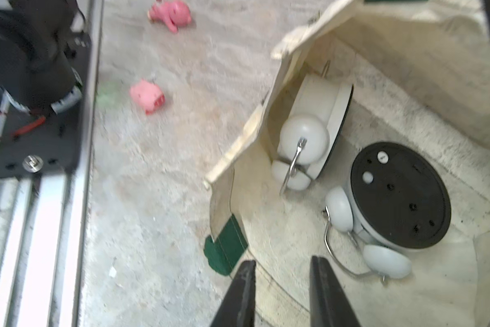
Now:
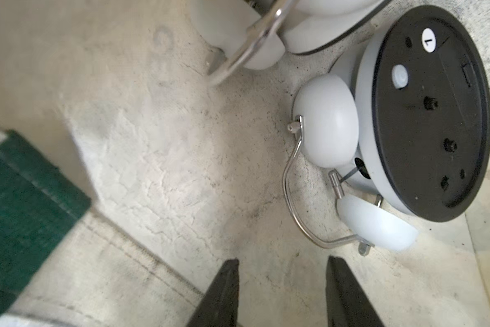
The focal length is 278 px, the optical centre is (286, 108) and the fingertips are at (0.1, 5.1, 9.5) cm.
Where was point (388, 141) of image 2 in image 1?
[366, 209]
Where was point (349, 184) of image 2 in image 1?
[362, 239]
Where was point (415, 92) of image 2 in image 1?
[380, 183]
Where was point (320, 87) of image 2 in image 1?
[331, 192]
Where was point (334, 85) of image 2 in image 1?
[337, 189]
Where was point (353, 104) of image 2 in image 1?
[345, 196]
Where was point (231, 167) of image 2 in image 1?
[299, 236]
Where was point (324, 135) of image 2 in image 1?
[337, 214]
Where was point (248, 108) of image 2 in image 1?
[303, 208]
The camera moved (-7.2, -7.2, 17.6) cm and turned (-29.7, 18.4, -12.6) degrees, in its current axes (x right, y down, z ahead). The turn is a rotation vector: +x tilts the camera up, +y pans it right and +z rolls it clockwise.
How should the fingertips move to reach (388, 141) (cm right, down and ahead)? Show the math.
Same point in image 1: (366, 209)
Lens distortion: small
Corrected for the turn = (366, 209) rotated by (29.7, -18.4, 12.6) degrees = (265, 64)
Shift in x = 265 - 388 = -123 px
Pixels from centre = 265 - 286 = -21 px
Depth = (focal length * move right - pixels from centre * move ahead) / shift = (278 * (-7.2) - (-21) * 17.6) / (-123) = (-2001.6 - (-369.6)) / (-123) = -1632 / (-123) = 13.3 cm
Right of the camera = (x - centre x) * depth / focal length = (388 - 286) * 13.3 / 278 = 4.9 cm
Down from the camera = (y - centre y) * depth / focal length = (141 - 108) * 13.3 / 278 = 1.6 cm
From the fingertips = (right, down, depth) - fingertips = (4.9, 1.6, 13.3) - (0.1, 5.1, 9.5) = (4.8, -3.5, 3.8) cm
If I closed now, would that point be between the fingertips? no
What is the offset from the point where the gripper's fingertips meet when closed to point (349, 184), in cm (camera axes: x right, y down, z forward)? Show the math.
Same point in image 1: (362, 239)
Lens distortion: small
Corrected for the turn = (362, 239) rotated by (29.7, -18.4, 12.6) degrees = (255, 87)
Shift in y = 87 - 184 = -97 px
Pixels from centre = 87 - 108 = -21 px
Depth = (focal length * move down - pixels from centre * move ahead) / shift = (278 * (-7.2) - (-21) * 17.6) / (-97) = (-2001.6 - (-369.6)) / (-97) = -1632 / (-97) = 16.8 cm
Right of the camera ~ 3.8 cm
Down from the camera ~ 4.3 cm
From the fingertips = (right, down, depth) - fingertips = (3.8, 4.3, 16.8) - (0.1, 5.1, 9.5) = (3.7, -0.8, 7.3) cm
If I closed now, would that point be between the fingertips? no
